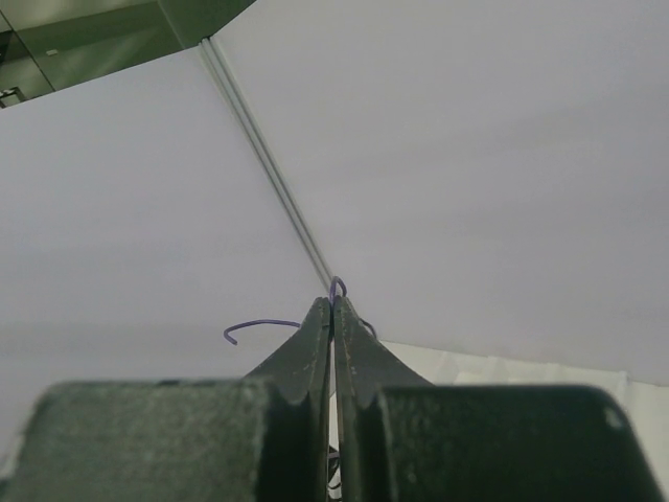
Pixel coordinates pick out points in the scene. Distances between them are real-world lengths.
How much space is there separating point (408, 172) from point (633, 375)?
601 millimetres

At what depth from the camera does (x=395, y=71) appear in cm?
71.0

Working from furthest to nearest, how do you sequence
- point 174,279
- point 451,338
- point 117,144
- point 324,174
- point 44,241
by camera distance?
point 451,338 → point 324,174 → point 174,279 → point 117,144 → point 44,241

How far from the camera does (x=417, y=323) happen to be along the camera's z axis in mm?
1081

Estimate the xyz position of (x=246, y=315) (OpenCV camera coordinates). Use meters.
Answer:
(-0.215, 0.143, 1.003)

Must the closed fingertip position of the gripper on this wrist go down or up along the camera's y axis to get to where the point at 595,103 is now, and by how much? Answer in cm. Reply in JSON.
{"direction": "up", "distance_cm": 23.7}

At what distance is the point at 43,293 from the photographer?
2.354ft

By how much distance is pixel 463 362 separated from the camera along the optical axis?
102.0 centimetres

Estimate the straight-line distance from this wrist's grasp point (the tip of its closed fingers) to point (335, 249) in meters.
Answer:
0.952

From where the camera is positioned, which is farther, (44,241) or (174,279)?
(174,279)

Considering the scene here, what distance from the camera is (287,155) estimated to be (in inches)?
39.13

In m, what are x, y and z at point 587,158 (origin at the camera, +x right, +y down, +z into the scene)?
(0.393, -0.152, 0.612)

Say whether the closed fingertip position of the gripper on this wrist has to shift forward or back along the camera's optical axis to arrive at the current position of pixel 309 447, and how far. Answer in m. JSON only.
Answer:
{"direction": "back", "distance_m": 0.099}

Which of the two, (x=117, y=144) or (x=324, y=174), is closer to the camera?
(x=117, y=144)

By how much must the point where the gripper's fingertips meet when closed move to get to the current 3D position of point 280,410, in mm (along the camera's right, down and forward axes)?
(-4, -2, -110)

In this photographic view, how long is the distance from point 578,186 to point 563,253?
135 millimetres

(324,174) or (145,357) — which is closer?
(145,357)

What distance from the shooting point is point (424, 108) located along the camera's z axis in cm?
71.7

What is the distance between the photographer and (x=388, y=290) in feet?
3.507

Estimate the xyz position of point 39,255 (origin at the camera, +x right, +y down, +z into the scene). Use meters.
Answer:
(-0.521, -0.003, 0.711)

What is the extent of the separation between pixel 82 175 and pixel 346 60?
53.9 centimetres

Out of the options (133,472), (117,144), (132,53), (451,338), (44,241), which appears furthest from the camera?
(132,53)

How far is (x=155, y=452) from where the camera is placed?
2.9 cm

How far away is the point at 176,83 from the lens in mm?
860

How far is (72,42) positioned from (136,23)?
0.471 meters

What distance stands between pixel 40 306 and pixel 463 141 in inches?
31.85

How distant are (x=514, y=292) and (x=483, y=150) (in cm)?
31.6
